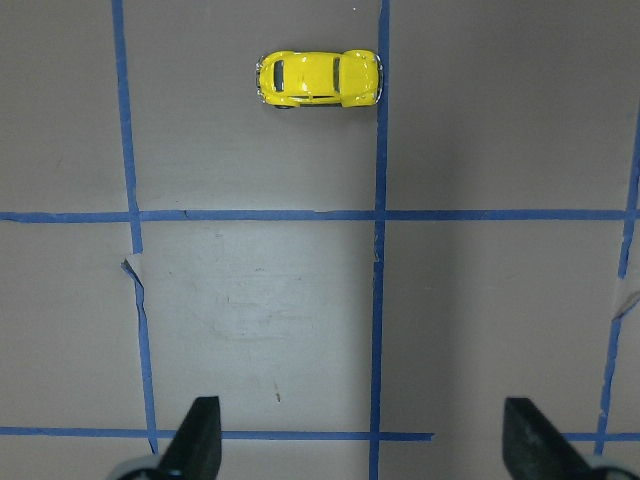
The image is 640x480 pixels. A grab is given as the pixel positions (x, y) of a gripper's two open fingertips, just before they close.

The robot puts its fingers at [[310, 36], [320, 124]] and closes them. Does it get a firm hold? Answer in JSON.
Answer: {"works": true}

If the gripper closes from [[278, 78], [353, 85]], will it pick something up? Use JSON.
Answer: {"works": false, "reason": "too_narrow"}

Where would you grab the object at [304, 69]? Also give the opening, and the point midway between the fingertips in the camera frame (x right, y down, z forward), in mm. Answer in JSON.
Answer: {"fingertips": [[318, 44], [318, 117]], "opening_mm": 63, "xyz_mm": [-5, -144, 422]}

